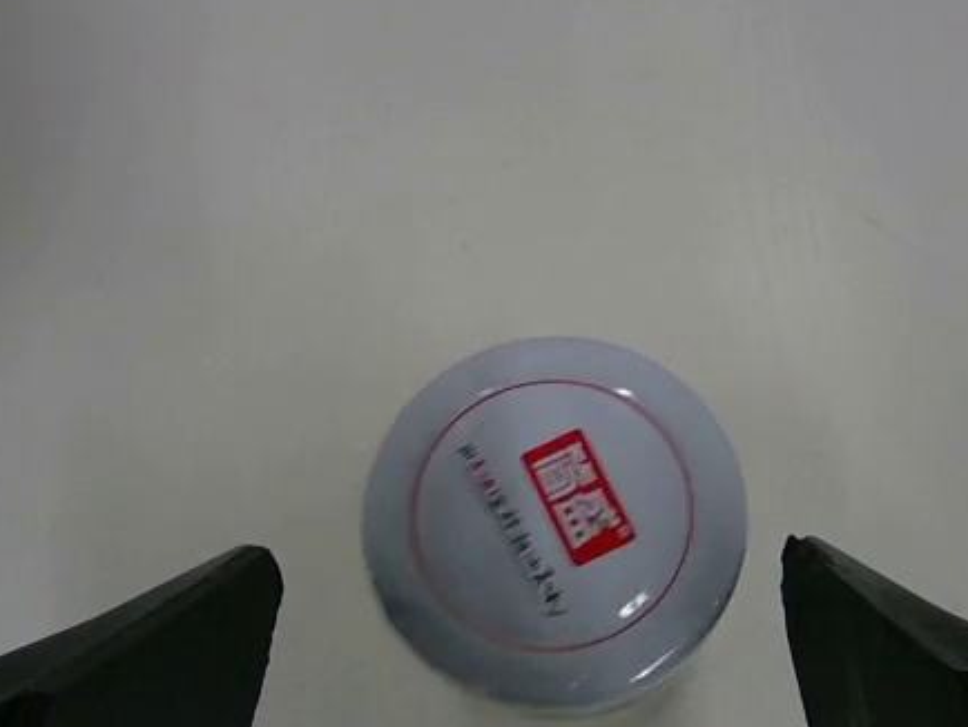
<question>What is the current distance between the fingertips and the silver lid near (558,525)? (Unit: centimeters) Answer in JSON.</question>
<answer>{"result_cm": 1.6}</answer>
